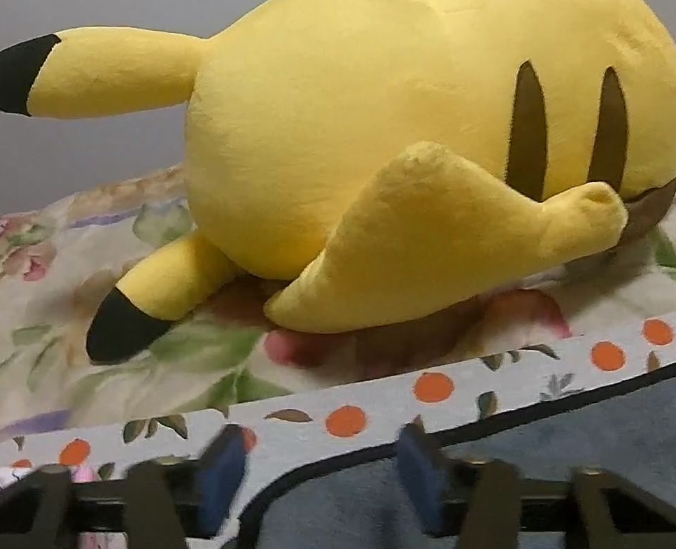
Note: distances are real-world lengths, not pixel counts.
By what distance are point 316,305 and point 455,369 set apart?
0.084 metres

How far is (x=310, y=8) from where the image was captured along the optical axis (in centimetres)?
30.4

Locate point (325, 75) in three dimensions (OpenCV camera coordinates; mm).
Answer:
(-6, -114, 283)

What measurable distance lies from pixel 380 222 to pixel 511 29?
182 mm

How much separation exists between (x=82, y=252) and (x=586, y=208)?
48.4cm

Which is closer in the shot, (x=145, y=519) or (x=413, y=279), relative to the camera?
(x=145, y=519)

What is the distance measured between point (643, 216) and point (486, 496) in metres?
0.319

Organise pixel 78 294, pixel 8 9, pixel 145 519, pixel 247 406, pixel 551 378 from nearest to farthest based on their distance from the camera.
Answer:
pixel 145 519 < pixel 551 378 < pixel 247 406 < pixel 78 294 < pixel 8 9

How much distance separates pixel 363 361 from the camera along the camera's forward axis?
31.9 cm

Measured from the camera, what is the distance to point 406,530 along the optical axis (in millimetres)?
186

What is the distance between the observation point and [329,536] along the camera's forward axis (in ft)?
0.620

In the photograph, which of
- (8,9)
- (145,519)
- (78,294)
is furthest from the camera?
(8,9)

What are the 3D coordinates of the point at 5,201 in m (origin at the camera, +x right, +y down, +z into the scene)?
(-1.016, -0.246, 1.358)

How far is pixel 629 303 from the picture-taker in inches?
13.29

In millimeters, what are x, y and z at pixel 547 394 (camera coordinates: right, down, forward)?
(108, 60, 248)

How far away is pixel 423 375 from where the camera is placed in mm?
275

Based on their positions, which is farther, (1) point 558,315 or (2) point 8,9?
(2) point 8,9

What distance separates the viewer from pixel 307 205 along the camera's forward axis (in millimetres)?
291

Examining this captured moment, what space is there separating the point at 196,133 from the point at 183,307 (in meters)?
0.138

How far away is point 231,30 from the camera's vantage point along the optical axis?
31.3 cm

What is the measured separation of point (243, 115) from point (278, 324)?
13.8 centimetres

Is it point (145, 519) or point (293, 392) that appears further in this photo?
point (293, 392)

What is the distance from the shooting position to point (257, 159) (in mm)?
289
